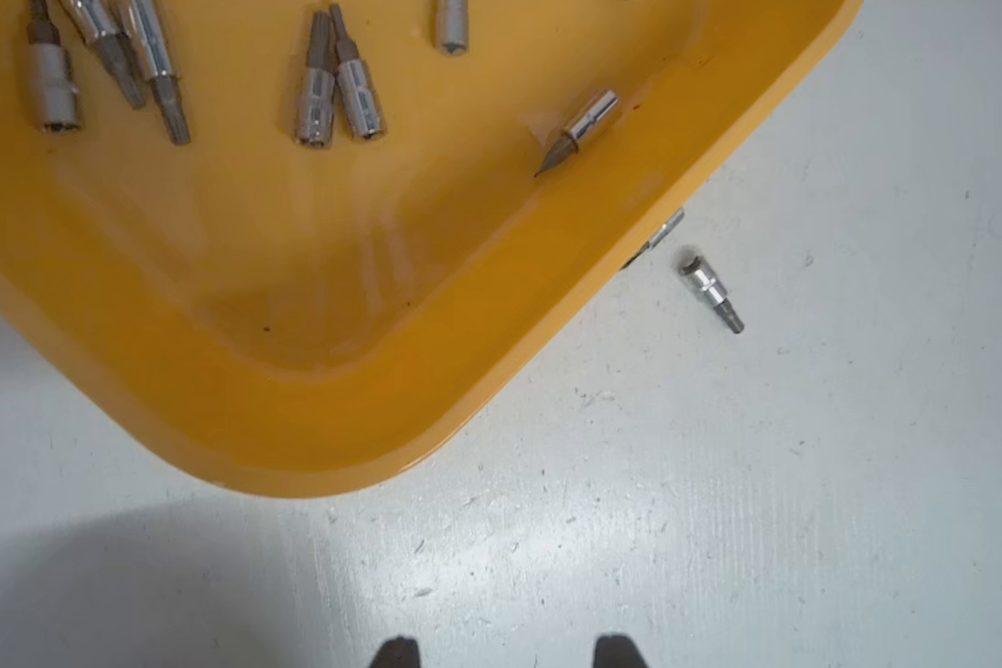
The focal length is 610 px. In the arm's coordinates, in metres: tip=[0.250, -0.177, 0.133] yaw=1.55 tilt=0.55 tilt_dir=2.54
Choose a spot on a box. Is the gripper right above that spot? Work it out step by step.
Box: pixel (270, 468)
Where the gripper would land: (340, 442)
Offset right in the image ≈ -0.025 m
Offset up in the image ≈ 0.013 m, after correcting for the viewing angle (in raw pixels, the point is below the landing spot)
Image right, in the arm's axes = (cos(yaw), sin(yaw)) = (cos(1.55), sin(1.55)) = (0.021, 1.000)
Image up, in the arm's axes = (-sin(yaw), cos(yaw)) = (-1.000, 0.021)
Move = offset right × image right + offset up × image up = -0.025 × (0.021, 1.000) + 0.013 × (-1.000, 0.021) = (-0.014, -0.025) m
New position = tip + move = (0.250, -0.177) + (-0.014, -0.025) = (0.236, -0.202) m
Length of the move = √((-0.014)² + (-0.025)²) = 0.029 m
Lined up (within 0.02 m)? 0.029 ≥ 0.02, so no
